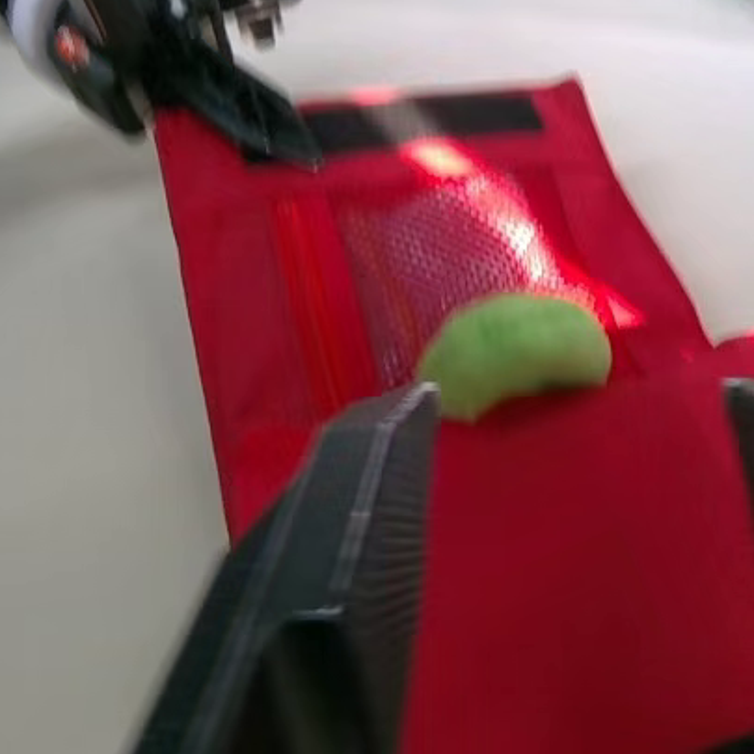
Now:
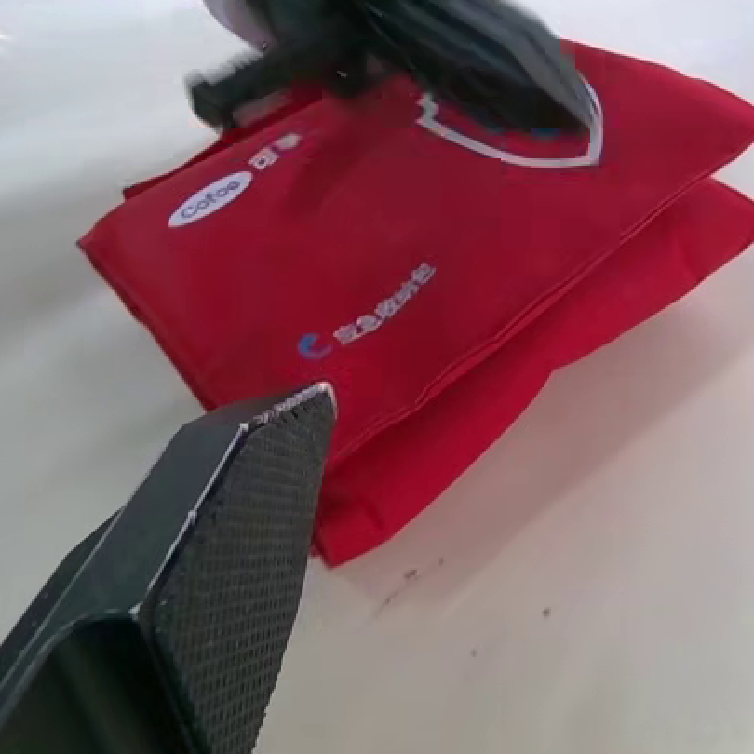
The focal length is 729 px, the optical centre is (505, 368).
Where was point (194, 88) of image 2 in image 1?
moved
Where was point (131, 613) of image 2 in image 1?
on the gripper
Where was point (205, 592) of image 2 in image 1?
on the gripper
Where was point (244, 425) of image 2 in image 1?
on the gripper
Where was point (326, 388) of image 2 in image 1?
on the gripper
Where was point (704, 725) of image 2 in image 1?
out of view
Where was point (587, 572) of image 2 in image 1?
out of view
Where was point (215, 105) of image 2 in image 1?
moved
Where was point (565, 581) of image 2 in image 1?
out of view
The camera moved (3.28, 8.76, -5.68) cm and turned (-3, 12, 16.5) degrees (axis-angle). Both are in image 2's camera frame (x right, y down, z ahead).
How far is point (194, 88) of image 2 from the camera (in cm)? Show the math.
Same point in image 1: it moved, so can't triangulate
Depth ≈ 20.6 cm
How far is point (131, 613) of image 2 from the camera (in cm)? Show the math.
Same point in image 1: it moves with the camera, so can't triangulate
Depth ≈ 5.6 cm
